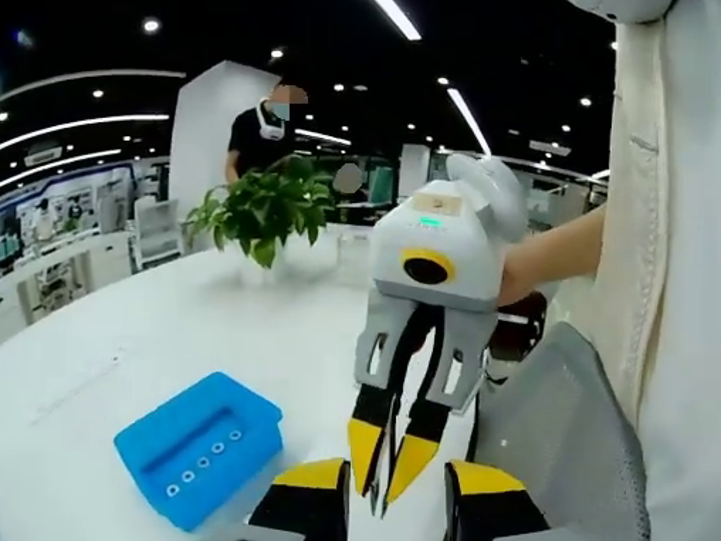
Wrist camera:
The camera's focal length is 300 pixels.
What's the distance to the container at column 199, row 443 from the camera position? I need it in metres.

approx. 0.268 meters

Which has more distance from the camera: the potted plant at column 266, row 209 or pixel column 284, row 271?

pixel column 284, row 271

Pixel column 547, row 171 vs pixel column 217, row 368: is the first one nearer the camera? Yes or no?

no

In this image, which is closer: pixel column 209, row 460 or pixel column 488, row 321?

pixel column 488, row 321

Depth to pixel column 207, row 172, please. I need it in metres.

approx. 2.660 meters

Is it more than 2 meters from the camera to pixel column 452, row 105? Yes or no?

yes

